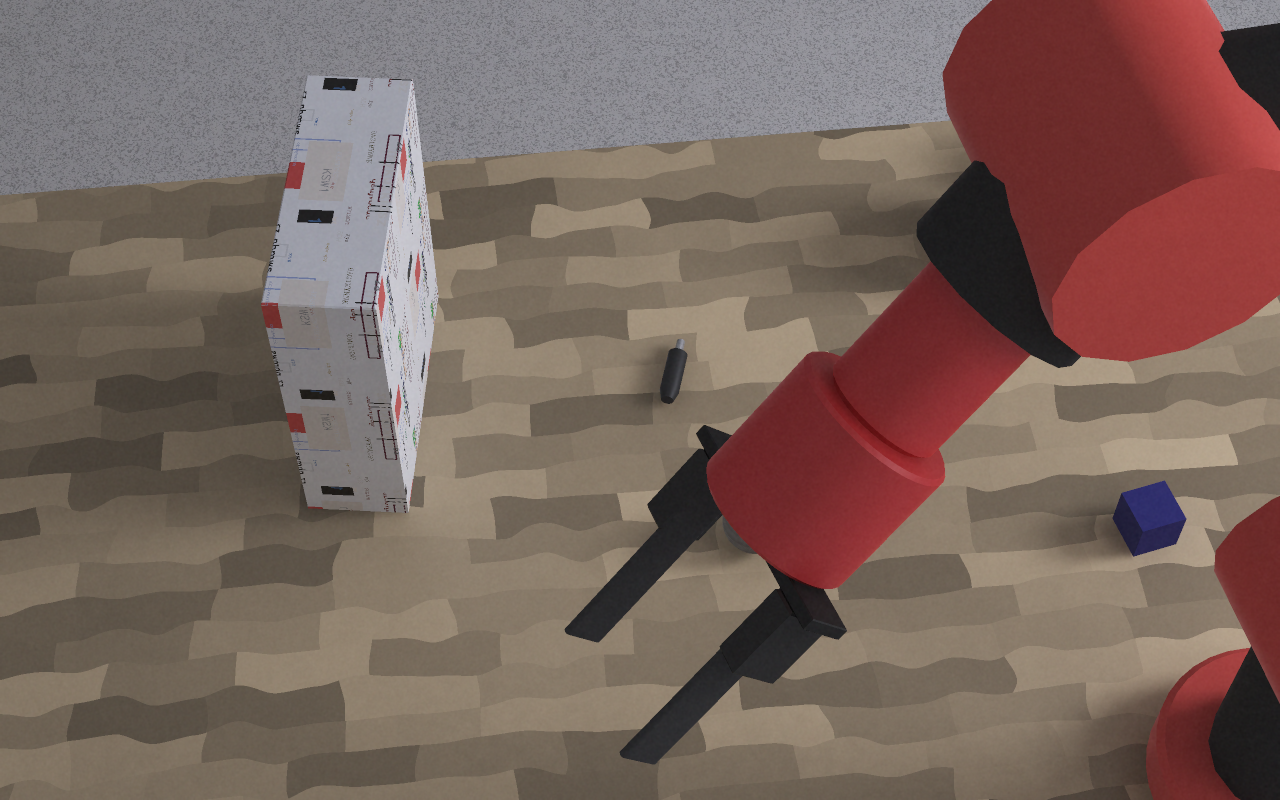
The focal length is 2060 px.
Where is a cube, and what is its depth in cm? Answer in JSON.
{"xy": [1149, 518], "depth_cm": 121.2}
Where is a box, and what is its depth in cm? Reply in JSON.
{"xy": [353, 293], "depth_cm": 108.6}
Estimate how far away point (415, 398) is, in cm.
125.0
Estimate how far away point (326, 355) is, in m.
1.115
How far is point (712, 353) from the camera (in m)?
1.315
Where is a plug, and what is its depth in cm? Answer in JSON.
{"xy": [673, 372], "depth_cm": 129.1}
